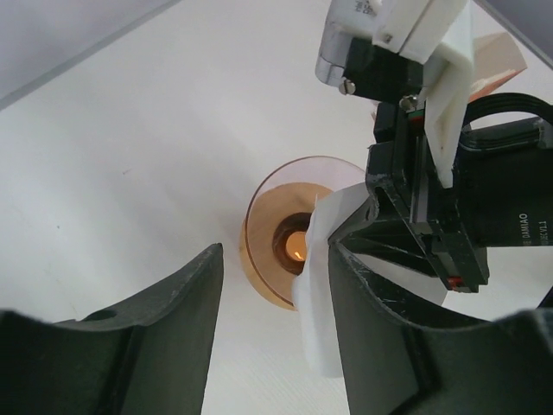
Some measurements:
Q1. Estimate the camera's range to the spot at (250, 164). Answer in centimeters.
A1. 47.2 centimeters.

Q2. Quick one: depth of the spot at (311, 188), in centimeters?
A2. 32.3 centimeters, roughly.

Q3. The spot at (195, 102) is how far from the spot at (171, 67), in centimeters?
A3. Somewhere around 6.8 centimeters.

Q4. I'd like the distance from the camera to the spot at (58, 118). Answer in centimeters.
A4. The spot at (58, 118) sits about 45.3 centimeters away.

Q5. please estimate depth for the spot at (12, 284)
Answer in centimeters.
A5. I'd estimate 39.7 centimeters.

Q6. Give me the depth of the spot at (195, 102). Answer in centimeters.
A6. Approximately 48.4 centimeters.

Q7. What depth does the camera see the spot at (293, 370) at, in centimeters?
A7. Depth: 41.3 centimeters.

